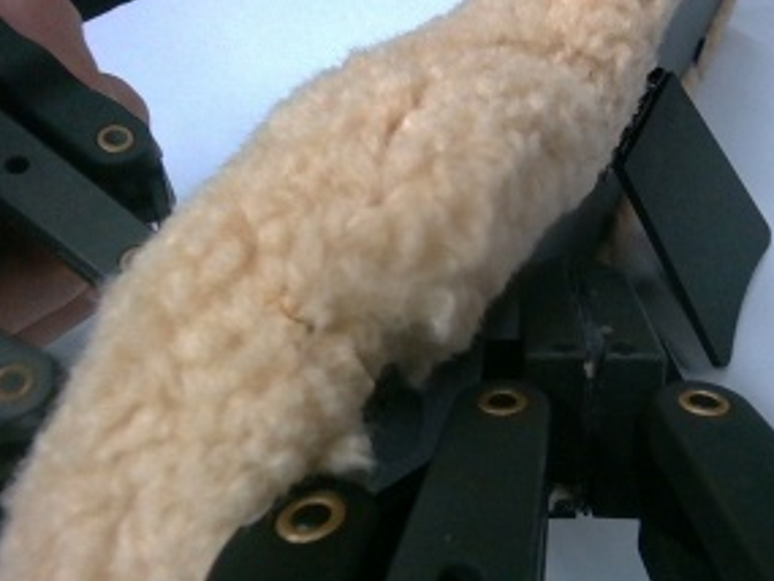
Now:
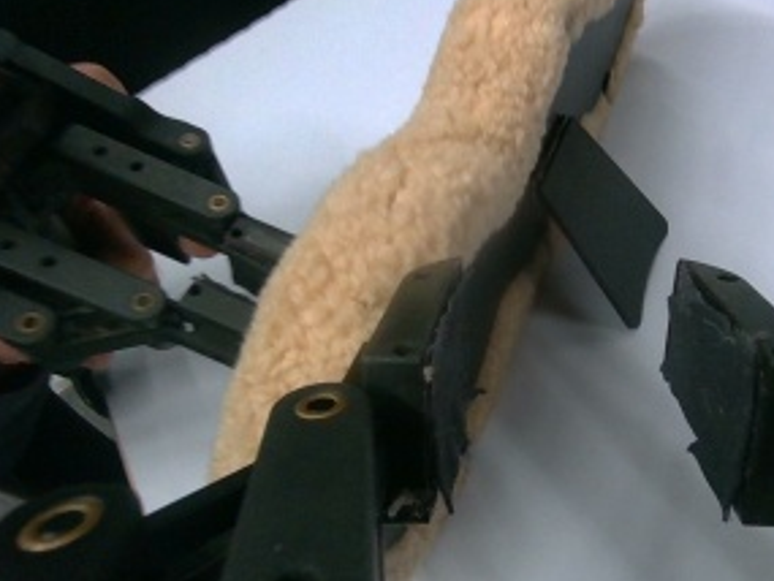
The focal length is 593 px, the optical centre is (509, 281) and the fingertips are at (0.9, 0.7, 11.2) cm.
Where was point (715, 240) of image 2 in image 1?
out of view
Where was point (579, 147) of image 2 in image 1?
[677, 114]
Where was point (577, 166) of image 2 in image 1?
[671, 140]
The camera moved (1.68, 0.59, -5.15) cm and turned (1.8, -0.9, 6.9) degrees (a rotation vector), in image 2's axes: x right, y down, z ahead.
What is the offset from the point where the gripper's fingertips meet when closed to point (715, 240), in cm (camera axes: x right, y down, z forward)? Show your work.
Same point in image 1: out of view, so can't triangulate
Depth by eye ≈ 23.3 cm
Right of the camera = (x - centre x) × depth / focal length = (715 - 509) × 23.3 / 593 = 8.1 cm
Down from the camera = (y - centre y) × depth / focal length = (240 - 281) × 23.3 / 593 = -1.6 cm
Offset = (right, down, depth) - fingertips = (8.1, -1.6, 23.3) - (0.9, 0.7, 11.2) = (7.2, -2.3, 12.1) cm
Between the fingers? no
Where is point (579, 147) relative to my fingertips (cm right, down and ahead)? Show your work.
Same point in image 1: (677, 114)
Lens distortion: small
Corrected for the turn = (677, 114) rotated by (-1.8, 0.9, -6.9) degrees = (665, 114)
Shift in x = 665 - 579 = 86 px
Pixels from centre = 665 - 509 = 156 px
Depth = (focal length × move right - pixels from centre × move ahead) / shift = (593 × 1.68 - 156 × (-5.15)) / 86 = (996.24 - (-803.4)) / 86 = 1799.64 / 86 = 20.9 cm
Right of the camera = (x - centre x) × depth / focal length = (579 - 509) × 20.9 / 593 = 2.5 cm
Down from the camera = (y - centre y) × depth / focal length = (147 - 281) × 20.9 / 593 = -4.7 cm
Offset = (right, down, depth) - fingertips = (2.5, -4.7, 20.9) - (0.9, 0.7, 11.2) = (1.6, -5.4, 9.7) cm
Between the fingers? no
